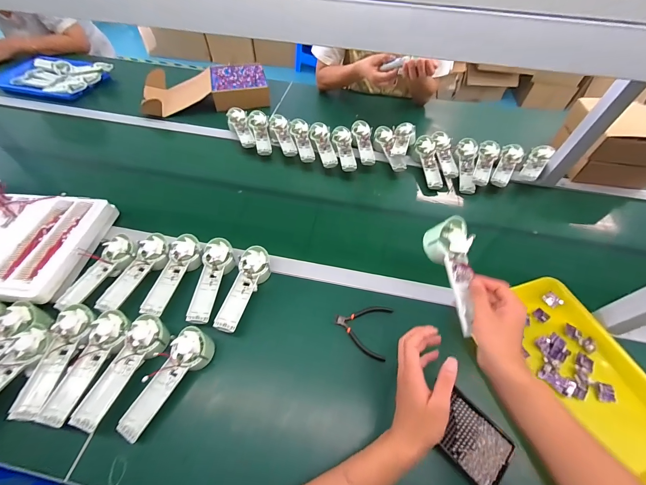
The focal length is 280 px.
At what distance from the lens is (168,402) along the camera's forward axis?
46.9 cm

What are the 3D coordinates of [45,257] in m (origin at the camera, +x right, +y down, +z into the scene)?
(-0.545, 0.030, 0.552)

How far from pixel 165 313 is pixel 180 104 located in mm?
801

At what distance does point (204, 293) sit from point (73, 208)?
1.215ft

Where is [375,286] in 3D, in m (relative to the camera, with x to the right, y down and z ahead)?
(0.099, 0.084, 0.533)

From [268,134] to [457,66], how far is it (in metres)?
1.83

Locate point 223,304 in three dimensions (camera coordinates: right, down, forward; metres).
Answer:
(-0.191, 0.118, 0.539)

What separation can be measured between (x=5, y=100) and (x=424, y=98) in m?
1.49

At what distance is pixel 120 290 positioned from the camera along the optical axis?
1.813 ft

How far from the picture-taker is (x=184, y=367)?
1.563 ft

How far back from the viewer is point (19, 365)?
0.47 meters

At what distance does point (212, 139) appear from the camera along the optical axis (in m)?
0.85

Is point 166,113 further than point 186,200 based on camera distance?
Yes

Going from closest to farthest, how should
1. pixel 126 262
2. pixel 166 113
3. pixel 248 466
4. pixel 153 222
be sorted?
pixel 248 466, pixel 126 262, pixel 153 222, pixel 166 113

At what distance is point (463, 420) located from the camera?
45.3 centimetres

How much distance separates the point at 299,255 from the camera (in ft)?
3.40

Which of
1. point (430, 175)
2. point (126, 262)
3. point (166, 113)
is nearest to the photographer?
point (126, 262)

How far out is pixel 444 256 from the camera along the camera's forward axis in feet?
1.44

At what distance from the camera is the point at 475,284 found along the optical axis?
1.396 ft

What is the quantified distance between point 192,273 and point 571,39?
104.0 centimetres

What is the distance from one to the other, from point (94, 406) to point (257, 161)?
68.3 centimetres

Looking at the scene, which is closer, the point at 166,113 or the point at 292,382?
the point at 292,382

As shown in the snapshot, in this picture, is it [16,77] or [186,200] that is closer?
[186,200]
